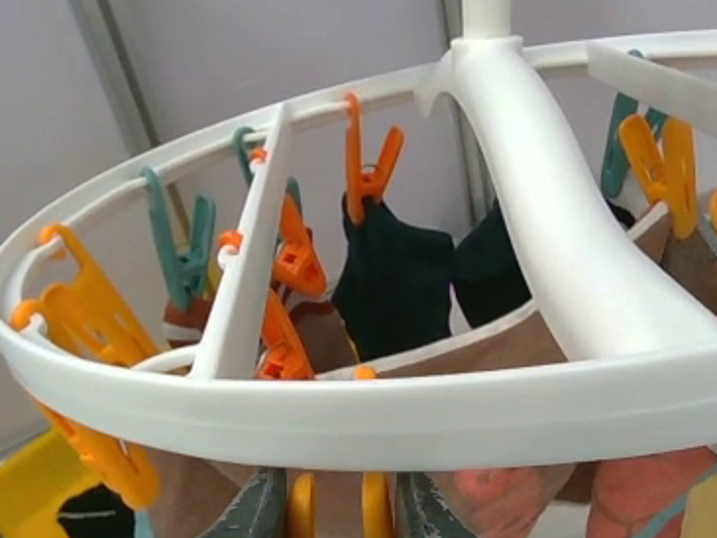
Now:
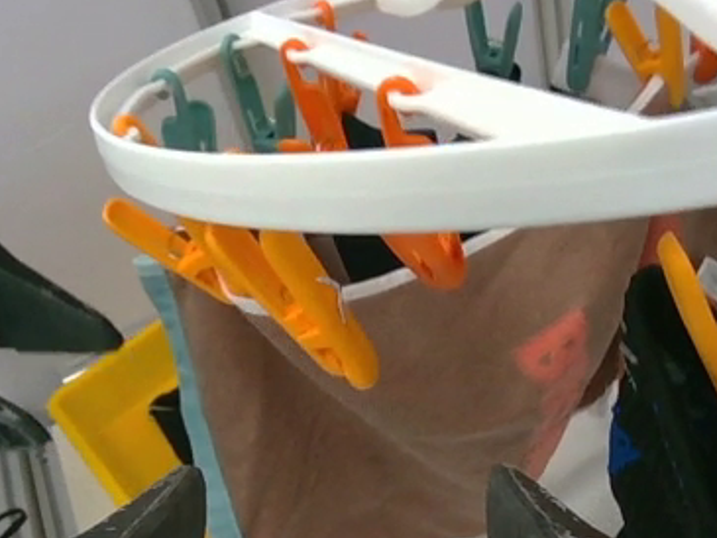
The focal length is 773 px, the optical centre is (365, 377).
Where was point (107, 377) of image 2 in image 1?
[12, 476]
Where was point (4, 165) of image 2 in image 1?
out of view
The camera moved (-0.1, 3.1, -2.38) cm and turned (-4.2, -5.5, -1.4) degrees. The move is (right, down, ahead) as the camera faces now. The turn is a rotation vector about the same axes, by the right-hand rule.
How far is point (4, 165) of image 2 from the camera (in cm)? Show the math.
In image 1: out of view, so can't triangulate
Estimated depth ≈ 71.3 cm
